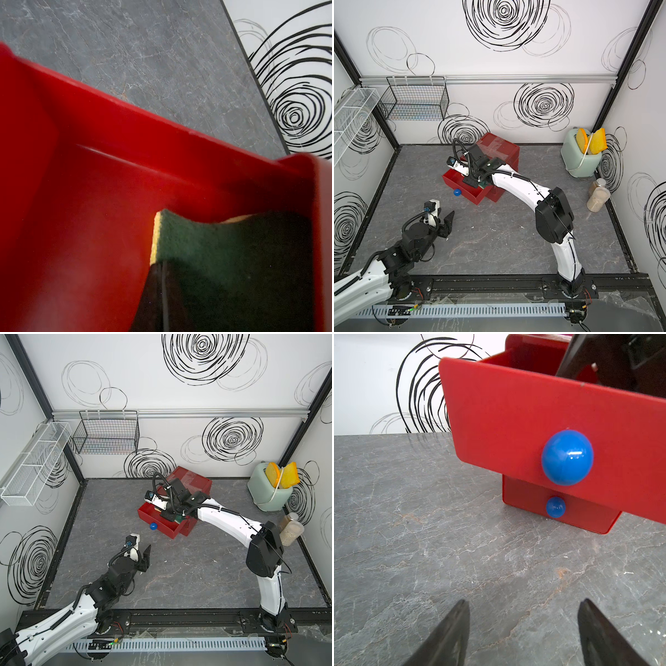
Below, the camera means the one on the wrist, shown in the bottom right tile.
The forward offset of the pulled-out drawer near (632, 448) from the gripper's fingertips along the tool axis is 4.4 cm.
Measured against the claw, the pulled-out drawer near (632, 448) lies right.
